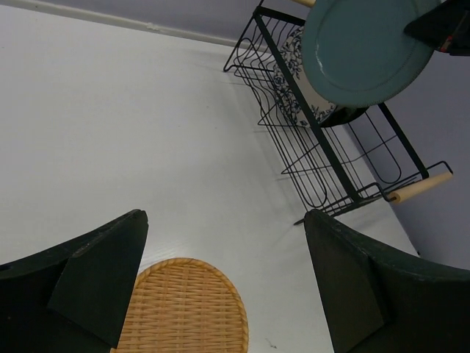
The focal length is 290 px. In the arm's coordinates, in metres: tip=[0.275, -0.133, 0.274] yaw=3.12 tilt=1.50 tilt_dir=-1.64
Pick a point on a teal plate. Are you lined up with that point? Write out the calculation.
Teal plate: pixel (360, 58)
Going straight down, the gripper lands at: (123, 302)
Offset right in the picture ~ 0.257 m
Offset up in the picture ~ 0.364 m
Picture right, in the arm's axes = (cos(yaw), sin(yaw)) = (cos(3.12), sin(3.12)) = (-1.000, 0.022)
Picture up, in the arm's axes = (-sin(yaw), cos(yaw)) = (-0.022, -1.000)
Move = offset right * picture right + offset up * picture up = 0.257 * (-1.000, 0.022) + 0.364 * (-0.022, -1.000) = (-0.265, -0.358) m
Goal = tip + move = (0.275, -0.133) + (-0.265, -0.358) = (0.010, -0.491) m
Length of the move = sqrt((-0.265)**2 + (-0.358)**2) = 0.445 m
Lined up (within 0.02 m)? 0.445 >= 0.02, so no
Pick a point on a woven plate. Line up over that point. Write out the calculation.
Woven plate: pixel (186, 308)
Going straight down, the gripper lands at: (123, 302)
Offset right in the picture ~ 0.077 m
Offset up in the picture ~ 0.000 m
Picture right, in the arm's axes = (cos(yaw), sin(yaw)) = (cos(3.12), sin(3.12)) = (-1.000, 0.022)
Picture up, in the arm's axes = (-sin(yaw), cos(yaw)) = (-0.022, -1.000)
Move = offset right * picture right + offset up * picture up = 0.077 * (-1.000, 0.022) + 0.000 * (-0.022, -1.000) = (-0.077, 0.002) m
Goal = tip + move = (0.275, -0.133) + (-0.077, 0.002) = (0.198, -0.131) m
Length of the move = sqrt((-0.077)**2 + 0.002**2) = 0.077 m
Already lined up (within 0.02 m)? 0.077 >= 0.02, so no
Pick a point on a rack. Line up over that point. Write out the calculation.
Rack: pixel (341, 179)
Going straight down, the gripper lands at: (123, 302)
Offset right in the picture ~ 0.265 m
Offset up in the picture ~ 0.182 m
Picture right, in the arm's axes = (cos(yaw), sin(yaw)) = (cos(3.12), sin(3.12)) = (-1.000, 0.022)
Picture up, in the arm's axes = (-sin(yaw), cos(yaw)) = (-0.022, -1.000)
Move = offset right * picture right + offset up * picture up = 0.265 * (-1.000, 0.022) + 0.182 * (-0.022, -1.000) = (-0.269, -0.176) m
Goal = tip + move = (0.275, -0.133) + (-0.269, -0.176) = (0.006, -0.309) m
Length of the move = sqrt((-0.269)**2 + (-0.176)**2) = 0.321 m
Already lined up (within 0.02 m)? 0.321 >= 0.02, so no
